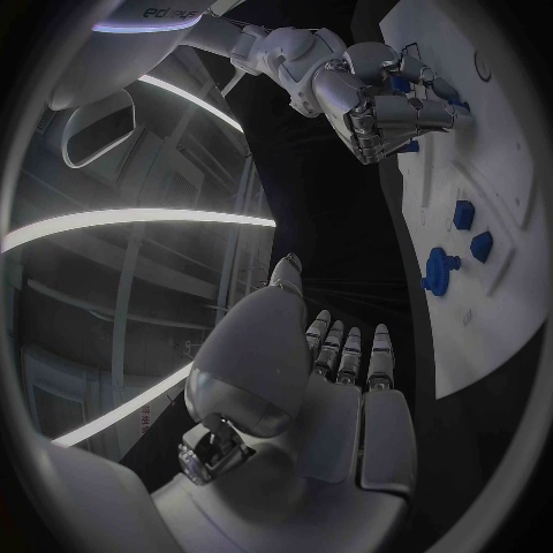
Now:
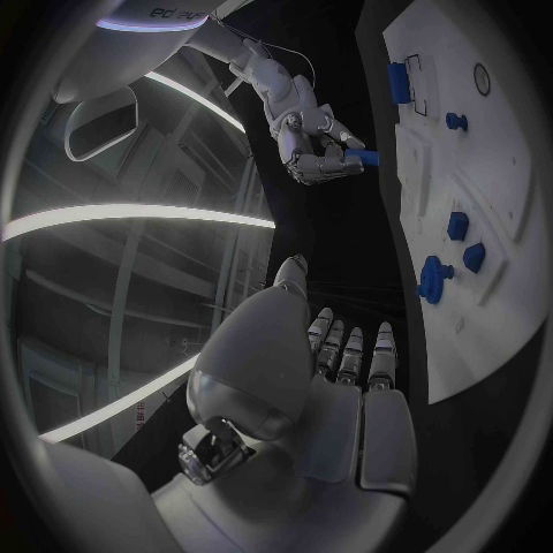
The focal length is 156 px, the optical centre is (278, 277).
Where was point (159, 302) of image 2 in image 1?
[161, 305]
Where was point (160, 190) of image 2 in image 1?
[160, 194]
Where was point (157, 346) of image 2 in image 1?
[160, 349]
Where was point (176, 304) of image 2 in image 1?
[179, 307]
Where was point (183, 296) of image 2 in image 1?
[186, 298]
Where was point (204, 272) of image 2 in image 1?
[206, 273]
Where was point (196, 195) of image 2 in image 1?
[195, 197]
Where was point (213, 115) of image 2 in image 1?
[210, 116]
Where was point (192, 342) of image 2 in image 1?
[196, 344]
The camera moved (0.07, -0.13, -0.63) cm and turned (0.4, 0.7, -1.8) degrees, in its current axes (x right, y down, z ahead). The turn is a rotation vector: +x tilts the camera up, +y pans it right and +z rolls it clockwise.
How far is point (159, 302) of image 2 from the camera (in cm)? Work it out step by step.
Match in image 1: (161, 305)
Lens distortion: too large to triangulate
Depth by eye ≈ 188.3 cm
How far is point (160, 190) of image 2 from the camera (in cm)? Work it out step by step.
Match in image 1: (160, 194)
Lens distortion: too large to triangulate
Depth by eye ≈ 174.6 cm
